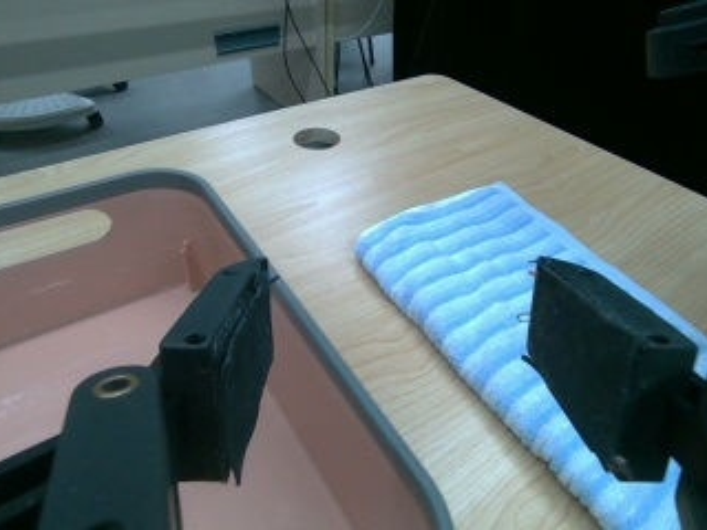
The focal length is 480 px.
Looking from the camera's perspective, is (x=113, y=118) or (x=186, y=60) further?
(x=113, y=118)

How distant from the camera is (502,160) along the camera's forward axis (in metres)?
0.484

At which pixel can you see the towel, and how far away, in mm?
[469, 266], 336 mm

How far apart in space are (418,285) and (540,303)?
0.219 metres

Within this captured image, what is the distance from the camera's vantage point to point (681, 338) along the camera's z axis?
0.227 feet

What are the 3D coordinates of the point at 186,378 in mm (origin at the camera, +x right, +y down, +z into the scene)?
(-24, 16, 69)

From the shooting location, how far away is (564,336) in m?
0.088

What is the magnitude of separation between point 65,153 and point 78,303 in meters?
1.570

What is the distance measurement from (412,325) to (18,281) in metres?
0.236

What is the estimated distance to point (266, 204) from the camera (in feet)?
1.356

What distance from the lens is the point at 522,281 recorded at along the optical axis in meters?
0.327

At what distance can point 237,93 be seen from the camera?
1997mm

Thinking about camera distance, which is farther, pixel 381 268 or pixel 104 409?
pixel 381 268

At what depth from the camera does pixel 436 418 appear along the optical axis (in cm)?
26.4

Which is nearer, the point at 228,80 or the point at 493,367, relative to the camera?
the point at 493,367

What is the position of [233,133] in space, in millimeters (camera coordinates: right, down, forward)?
(-128, -140, 509)

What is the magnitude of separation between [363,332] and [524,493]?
128mm

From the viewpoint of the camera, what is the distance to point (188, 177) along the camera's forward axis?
0.277 m
